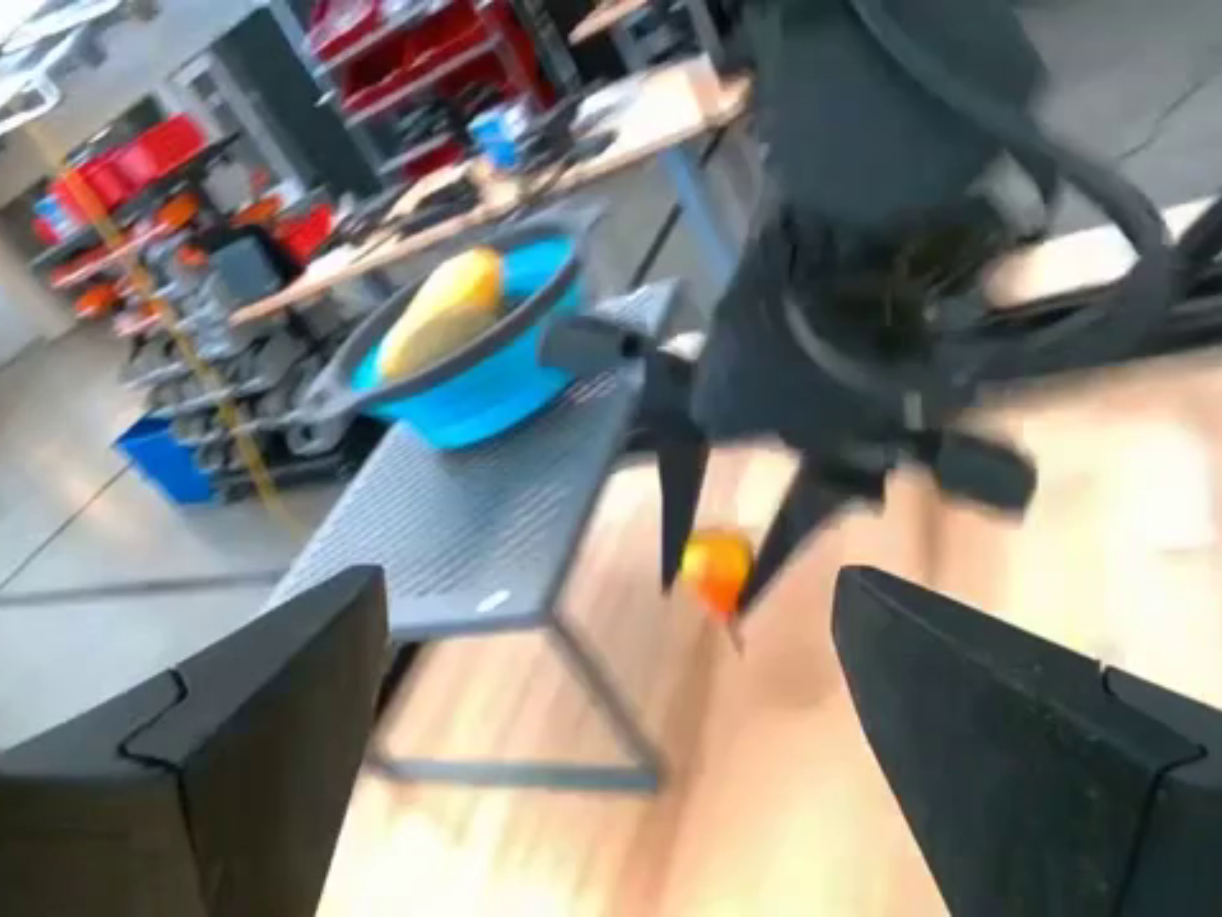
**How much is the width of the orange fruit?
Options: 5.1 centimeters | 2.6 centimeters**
2.6 centimeters

